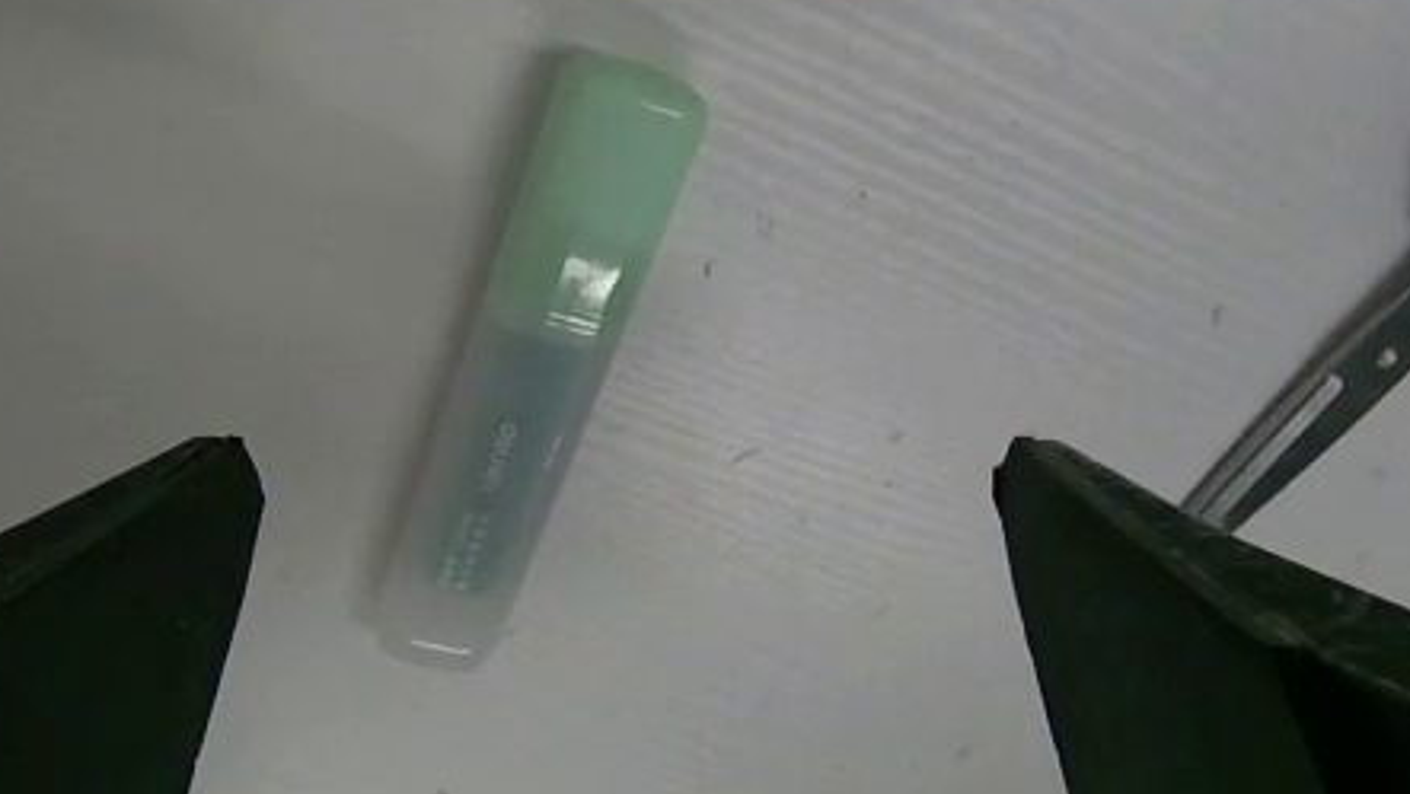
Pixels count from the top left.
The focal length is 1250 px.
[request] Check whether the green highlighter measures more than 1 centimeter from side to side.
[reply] Yes.
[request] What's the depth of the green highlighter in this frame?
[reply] 19.3 centimeters from the camera.
